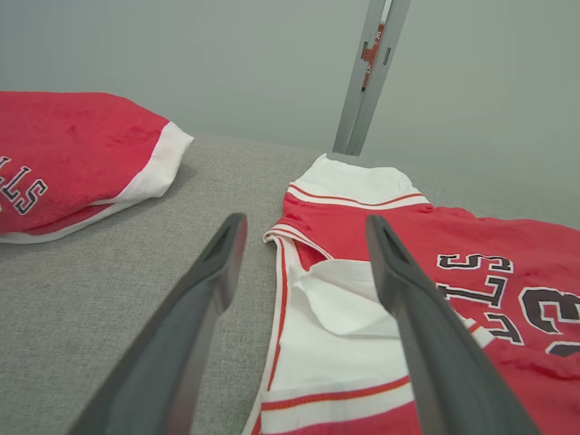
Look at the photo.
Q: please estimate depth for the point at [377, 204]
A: Looks like 31.7 centimetres.
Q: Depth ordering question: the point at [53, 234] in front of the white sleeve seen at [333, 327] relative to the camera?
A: No.
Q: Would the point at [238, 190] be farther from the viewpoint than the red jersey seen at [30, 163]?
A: Yes.
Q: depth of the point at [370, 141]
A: Roughly 75.0 centimetres from the viewpoint.
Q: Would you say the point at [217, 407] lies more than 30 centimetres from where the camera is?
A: No.
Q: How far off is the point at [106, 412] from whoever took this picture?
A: Somewhere near 5.1 centimetres.
